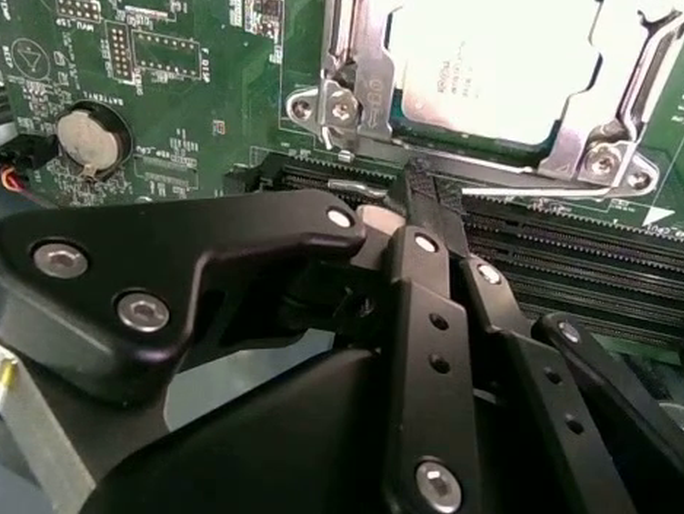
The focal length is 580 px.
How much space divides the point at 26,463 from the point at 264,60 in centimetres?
11.5

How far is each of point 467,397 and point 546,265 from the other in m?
0.104

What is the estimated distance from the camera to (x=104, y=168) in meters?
0.186

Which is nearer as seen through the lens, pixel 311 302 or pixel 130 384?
pixel 130 384

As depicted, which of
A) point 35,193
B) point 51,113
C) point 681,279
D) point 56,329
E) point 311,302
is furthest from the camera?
point 35,193

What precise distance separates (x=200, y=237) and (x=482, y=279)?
2.32 inches

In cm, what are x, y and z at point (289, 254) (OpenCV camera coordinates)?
(-0.9, 0.0, 10.0)

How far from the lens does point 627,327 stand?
0.577 ft

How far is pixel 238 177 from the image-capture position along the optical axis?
0.163 metres

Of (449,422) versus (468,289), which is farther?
(468,289)

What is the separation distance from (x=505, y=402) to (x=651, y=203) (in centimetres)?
9.4

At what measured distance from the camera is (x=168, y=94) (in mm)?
171

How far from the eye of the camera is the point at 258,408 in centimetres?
7.3

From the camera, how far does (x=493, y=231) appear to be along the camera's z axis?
0.169 m

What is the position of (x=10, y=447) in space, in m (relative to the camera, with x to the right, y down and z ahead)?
(-0.042, 0.024, 0.077)

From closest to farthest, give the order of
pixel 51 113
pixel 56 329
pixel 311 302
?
pixel 56 329 < pixel 311 302 < pixel 51 113

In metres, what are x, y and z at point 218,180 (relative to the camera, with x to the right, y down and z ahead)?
(-0.039, -0.024, 0.185)

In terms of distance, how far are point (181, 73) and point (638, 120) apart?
12.3 centimetres

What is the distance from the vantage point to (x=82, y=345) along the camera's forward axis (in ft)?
0.222

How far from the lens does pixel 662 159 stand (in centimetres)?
14.6

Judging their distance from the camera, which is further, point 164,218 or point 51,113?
point 51,113

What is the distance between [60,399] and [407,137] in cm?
11.1

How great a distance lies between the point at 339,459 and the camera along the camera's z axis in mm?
71
